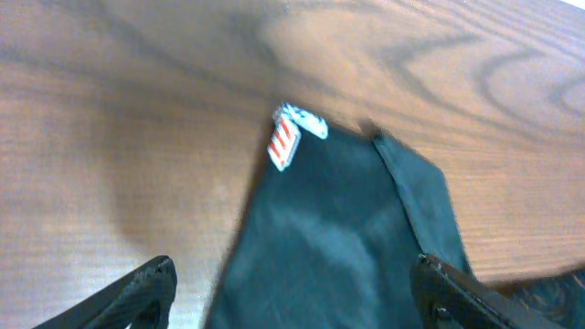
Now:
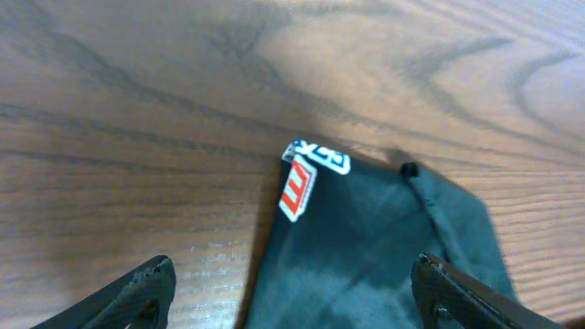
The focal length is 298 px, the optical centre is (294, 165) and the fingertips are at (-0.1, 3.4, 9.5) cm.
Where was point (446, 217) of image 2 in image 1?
[406, 180]
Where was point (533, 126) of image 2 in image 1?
[493, 112]
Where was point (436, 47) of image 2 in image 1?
[410, 40]
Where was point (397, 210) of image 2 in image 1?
[366, 172]
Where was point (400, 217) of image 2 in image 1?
[369, 177]
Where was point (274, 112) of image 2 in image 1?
[268, 83]
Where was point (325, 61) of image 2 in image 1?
[313, 46]
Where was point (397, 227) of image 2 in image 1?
[365, 185]
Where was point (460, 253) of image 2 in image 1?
[417, 211]
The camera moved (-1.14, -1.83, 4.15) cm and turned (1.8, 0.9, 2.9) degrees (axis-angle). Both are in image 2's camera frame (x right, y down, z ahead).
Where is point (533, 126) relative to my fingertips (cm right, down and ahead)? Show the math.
Match in image 1: (493, 112)
Lens distortion: small
With the camera's turn undone = (493, 112) rotated by (-1.8, -0.9, -2.9) degrees = (483, 112)
Parallax in x = 483 - 533 = -50 px
Pixels from centre = 483 - 294 = 189 px
Depth = (focal length * move right - pixels from centre * move ahead) / parallax = (298 * (-1.14) - 189 * 4.15) / (-50) = (-339.72 - 784.35) / (-50) = -1124.07 / (-50) = 22.5 cm
Right of the camera: about 18.3 cm
Down from the camera: about -3.0 cm
From the fingertips = (right, down, depth) - fingertips = (18.3, -3.0, 22.5) - (-0.1, 3.4, 9.5) = (18.4, -6.4, 13.0) cm
If I closed now, would that point be between the fingertips? no
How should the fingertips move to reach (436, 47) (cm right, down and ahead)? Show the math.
Match in image 1: (410, 40)
Lens distortion: small
With the camera's turn undone = (410, 40) rotated by (-1.8, -0.9, -2.9) degrees = (397, 46)
Parallax in x = 397 - 436 = -39 px
Pixels from centre = 397 - 294 = 103 px
Depth = (focal length * move right - pixels from centre * move ahead) / parallax = (298 * (-1.14) - 103 * 4.15) / (-39) = (-339.72 - 427.45) / (-39) = -767.17 / (-39) = 19.7 cm
Right of the camera = (x - centre x) * depth / focal length = (436 - 294) * 19.7 / 298 = 9.4 cm
Down from the camera = (y - centre y) * depth / focal length = (47 - 165) * 19.7 / 298 = -7.8 cm
From the fingertips = (right, down, depth) - fingertips = (9.4, -7.8, 19.7) - (-0.1, 3.4, 9.5) = (9.5, -11.2, 10.2) cm
If I closed now, would that point be between the fingertips? no
